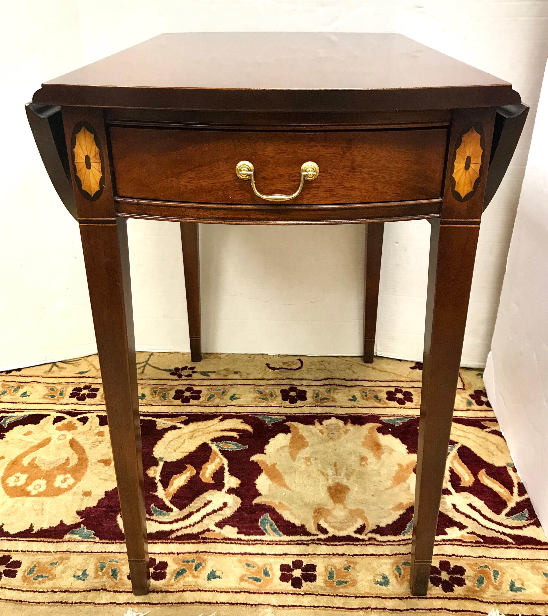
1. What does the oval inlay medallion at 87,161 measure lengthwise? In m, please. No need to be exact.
Roughly 0.09 meters.
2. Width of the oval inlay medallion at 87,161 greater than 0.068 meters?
No.
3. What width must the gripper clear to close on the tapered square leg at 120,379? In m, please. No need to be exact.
Best guess: 0.04 meters.
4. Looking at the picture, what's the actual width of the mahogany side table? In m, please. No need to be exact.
Somewhere near 0.51 meters.
